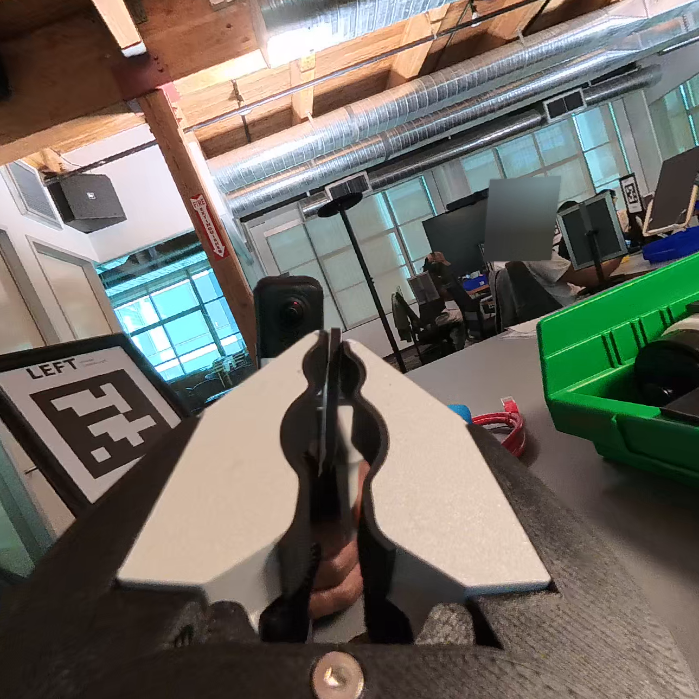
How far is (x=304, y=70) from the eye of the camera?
4136mm

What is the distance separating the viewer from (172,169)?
3.06 meters

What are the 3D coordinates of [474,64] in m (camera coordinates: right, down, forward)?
(1.259, -2.865, 4.716)

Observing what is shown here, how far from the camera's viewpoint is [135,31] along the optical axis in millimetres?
2778

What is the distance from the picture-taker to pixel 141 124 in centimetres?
407.6

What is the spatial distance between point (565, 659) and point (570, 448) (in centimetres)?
30.7

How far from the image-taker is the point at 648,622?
0.06 m

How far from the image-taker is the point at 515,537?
71 millimetres

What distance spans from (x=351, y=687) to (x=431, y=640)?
12 mm

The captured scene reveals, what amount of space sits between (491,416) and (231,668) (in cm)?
40.1

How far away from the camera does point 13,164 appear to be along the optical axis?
11.124 ft

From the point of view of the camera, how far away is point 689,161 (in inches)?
105.02

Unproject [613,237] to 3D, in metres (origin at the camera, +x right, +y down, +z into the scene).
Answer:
(1.235, -0.508, 2.132)

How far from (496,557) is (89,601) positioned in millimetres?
61

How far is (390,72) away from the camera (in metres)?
4.98

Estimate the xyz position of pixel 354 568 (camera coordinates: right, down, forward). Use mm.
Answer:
(3, 131, 250)
